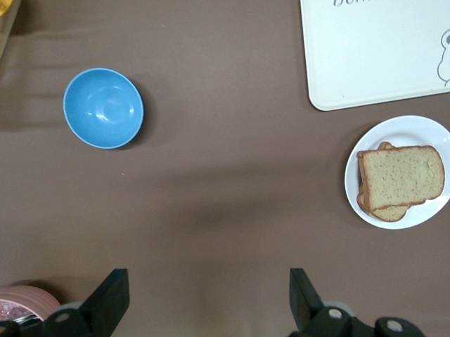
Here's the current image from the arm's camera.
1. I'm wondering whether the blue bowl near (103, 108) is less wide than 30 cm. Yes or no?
yes
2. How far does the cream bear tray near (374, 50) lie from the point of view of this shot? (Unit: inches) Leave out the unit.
19.5
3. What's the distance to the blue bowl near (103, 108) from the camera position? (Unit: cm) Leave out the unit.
50.3
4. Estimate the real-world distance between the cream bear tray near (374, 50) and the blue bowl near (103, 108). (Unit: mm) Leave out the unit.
511
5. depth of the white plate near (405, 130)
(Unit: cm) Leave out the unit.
51.0
